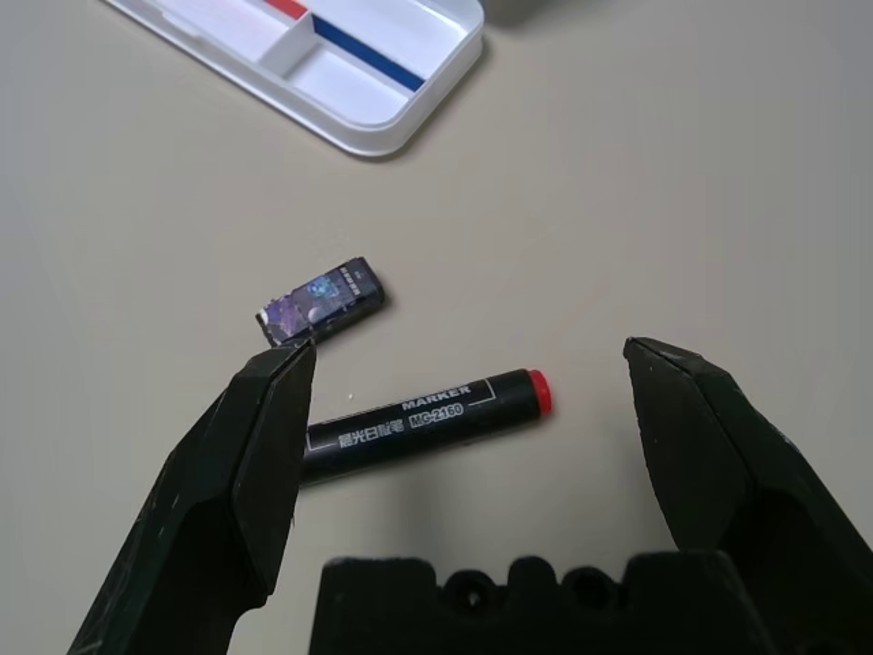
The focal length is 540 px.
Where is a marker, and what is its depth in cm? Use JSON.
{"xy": [423, 423], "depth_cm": 16.8}
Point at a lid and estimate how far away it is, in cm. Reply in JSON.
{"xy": [359, 71], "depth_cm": 21.3}
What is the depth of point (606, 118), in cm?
21.2
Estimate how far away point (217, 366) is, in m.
0.177
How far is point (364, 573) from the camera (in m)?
0.061
